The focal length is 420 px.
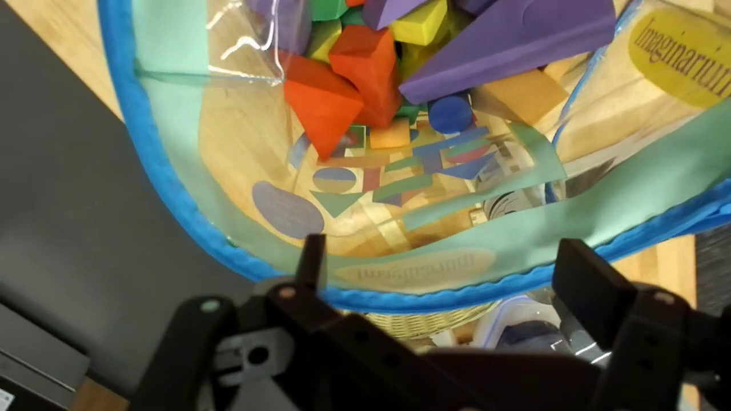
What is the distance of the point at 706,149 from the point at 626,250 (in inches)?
2.53

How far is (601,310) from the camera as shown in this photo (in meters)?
0.131

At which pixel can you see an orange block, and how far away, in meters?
[525, 96], 0.323 meters

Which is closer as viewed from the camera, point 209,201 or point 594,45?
point 209,201

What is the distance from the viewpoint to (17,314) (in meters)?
2.061

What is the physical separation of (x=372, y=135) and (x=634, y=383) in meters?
0.329

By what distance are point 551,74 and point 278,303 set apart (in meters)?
0.298

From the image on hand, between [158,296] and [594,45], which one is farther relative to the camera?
[158,296]

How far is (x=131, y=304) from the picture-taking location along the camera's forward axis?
2.113m

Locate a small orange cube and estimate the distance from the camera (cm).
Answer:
(389, 135), 38.6 cm

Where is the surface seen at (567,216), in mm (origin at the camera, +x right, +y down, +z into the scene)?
(118, 6, 245)

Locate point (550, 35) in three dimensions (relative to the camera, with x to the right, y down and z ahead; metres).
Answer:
(0.124, -0.115, 0.282)

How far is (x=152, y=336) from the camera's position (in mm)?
2269

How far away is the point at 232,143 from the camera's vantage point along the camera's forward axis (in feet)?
0.858

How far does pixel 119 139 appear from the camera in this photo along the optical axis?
157.6cm

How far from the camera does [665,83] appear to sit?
0.958 ft

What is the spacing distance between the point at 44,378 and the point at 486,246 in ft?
8.513

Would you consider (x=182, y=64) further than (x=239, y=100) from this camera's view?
No

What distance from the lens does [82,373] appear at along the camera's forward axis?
222.8 centimetres
